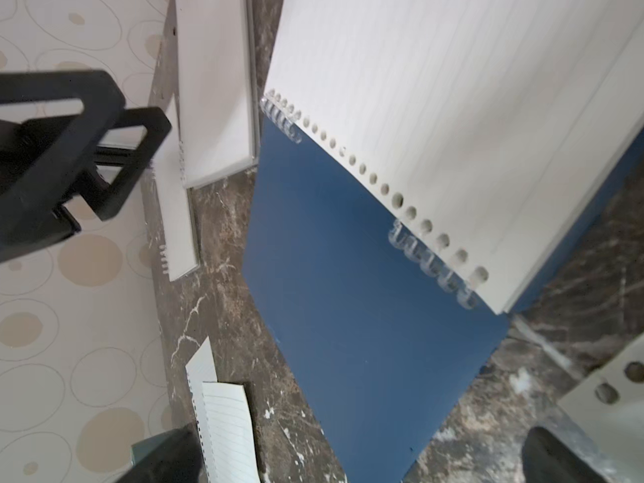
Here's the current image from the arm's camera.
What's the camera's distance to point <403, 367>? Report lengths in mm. 153
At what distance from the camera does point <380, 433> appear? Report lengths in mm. 169
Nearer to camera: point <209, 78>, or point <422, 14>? point <422, 14>
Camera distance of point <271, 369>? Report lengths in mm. 279
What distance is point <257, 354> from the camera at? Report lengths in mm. 300
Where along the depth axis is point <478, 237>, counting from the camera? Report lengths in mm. 117
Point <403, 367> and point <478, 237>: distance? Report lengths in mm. 70
